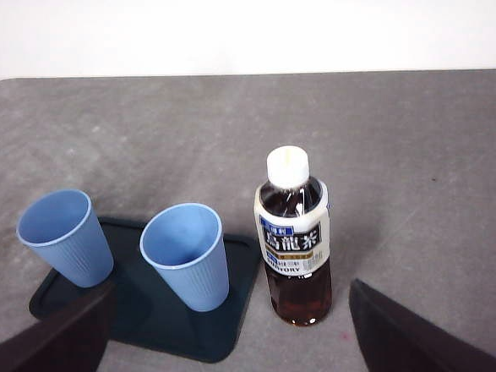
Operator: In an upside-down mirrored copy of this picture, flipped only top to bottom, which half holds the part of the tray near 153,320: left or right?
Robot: left
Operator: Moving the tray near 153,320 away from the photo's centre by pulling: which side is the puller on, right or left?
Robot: left
